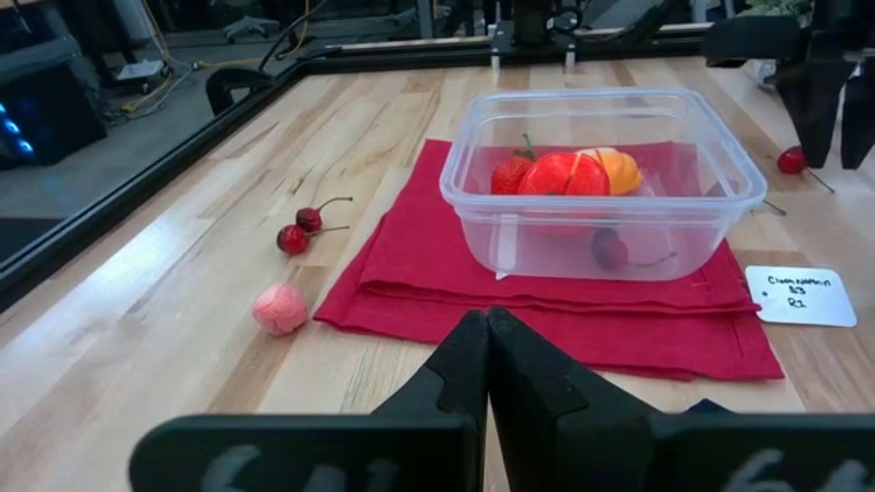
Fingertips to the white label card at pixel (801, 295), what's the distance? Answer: 250 mm away.
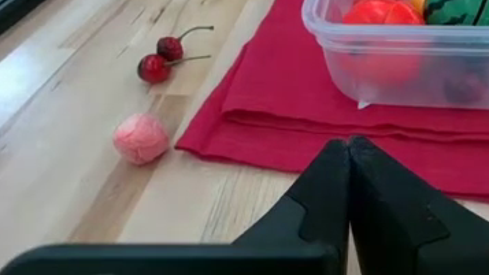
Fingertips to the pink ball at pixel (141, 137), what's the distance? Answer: 184 mm away.
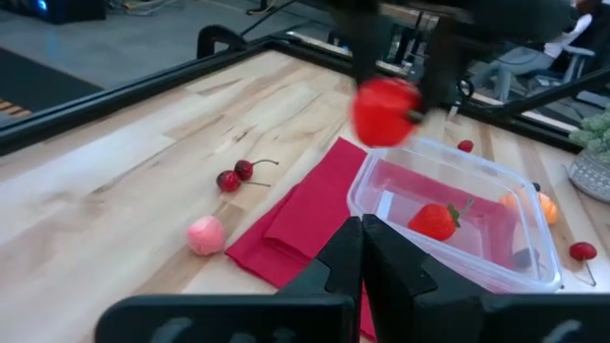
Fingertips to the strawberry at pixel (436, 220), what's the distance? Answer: 226 mm away.
